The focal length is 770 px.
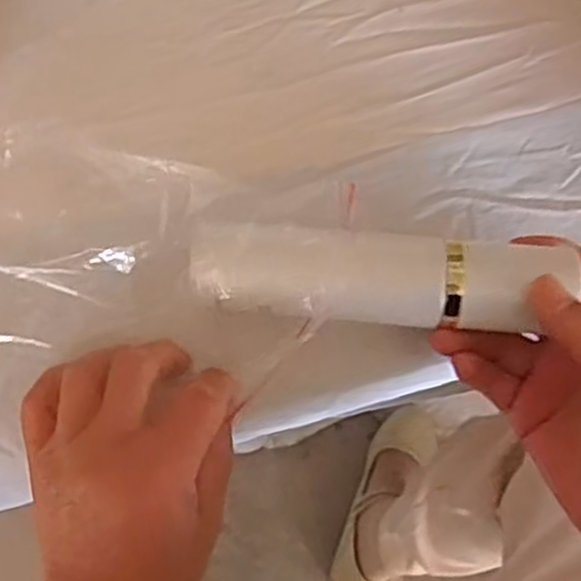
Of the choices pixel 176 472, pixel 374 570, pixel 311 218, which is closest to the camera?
pixel 176 472

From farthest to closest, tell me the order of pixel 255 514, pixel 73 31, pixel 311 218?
pixel 255 514 > pixel 73 31 > pixel 311 218

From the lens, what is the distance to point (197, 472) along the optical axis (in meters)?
0.320

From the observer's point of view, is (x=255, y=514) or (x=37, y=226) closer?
(x=37, y=226)

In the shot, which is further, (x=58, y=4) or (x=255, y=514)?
(x=255, y=514)

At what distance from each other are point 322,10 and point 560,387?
24.4cm

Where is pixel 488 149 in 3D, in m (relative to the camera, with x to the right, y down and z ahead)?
(0.108, -0.078, 0.430)

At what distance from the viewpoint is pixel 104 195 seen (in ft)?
1.200

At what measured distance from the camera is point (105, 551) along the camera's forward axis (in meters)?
0.302

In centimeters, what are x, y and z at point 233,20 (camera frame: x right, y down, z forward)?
(-3.3, -15.7, 43.4)

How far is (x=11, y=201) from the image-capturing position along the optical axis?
36.4 cm

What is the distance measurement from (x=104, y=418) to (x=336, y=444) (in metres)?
0.697

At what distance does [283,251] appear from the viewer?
0.343 metres

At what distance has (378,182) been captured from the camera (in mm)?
409

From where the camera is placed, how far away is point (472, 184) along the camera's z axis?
0.422 m

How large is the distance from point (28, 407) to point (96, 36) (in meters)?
0.215

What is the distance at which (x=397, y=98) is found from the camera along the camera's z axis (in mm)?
428

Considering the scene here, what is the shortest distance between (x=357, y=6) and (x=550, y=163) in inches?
5.58

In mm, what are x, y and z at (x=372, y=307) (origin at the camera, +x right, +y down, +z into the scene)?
(36, 7, 349)

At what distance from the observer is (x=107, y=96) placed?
0.409 meters

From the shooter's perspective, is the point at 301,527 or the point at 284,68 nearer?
the point at 284,68

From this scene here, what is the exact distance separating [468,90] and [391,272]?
15.0 centimetres
